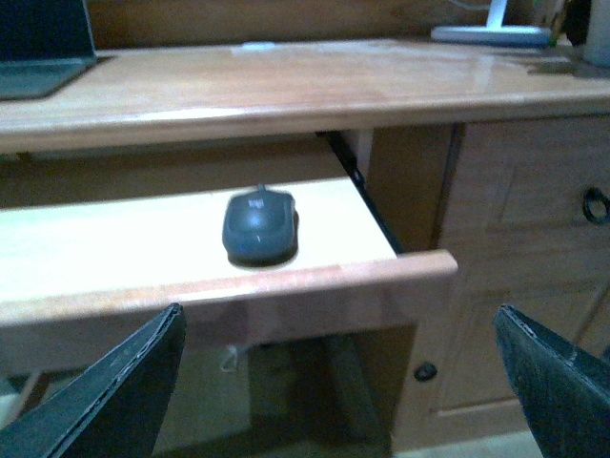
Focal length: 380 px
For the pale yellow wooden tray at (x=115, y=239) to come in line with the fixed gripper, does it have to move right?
yep
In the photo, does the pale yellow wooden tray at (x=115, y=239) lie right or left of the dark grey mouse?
left
